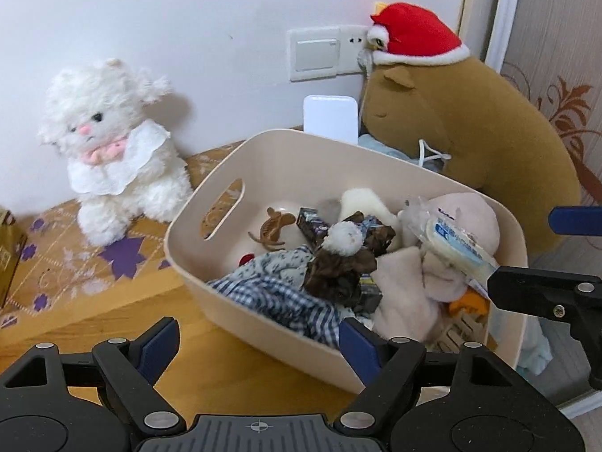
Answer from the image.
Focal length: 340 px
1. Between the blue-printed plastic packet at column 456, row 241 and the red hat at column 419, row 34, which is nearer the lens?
Going with the blue-printed plastic packet.
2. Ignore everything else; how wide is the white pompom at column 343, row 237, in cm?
Best guess: 2.9 centimeters.
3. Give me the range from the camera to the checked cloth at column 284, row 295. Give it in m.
0.251 meters from the camera.
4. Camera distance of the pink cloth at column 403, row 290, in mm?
I'd say 261 millimeters.
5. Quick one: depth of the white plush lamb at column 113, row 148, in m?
Roughly 0.338 meters from the viewpoint.
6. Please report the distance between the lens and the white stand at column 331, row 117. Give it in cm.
That's 37.1 centimeters.
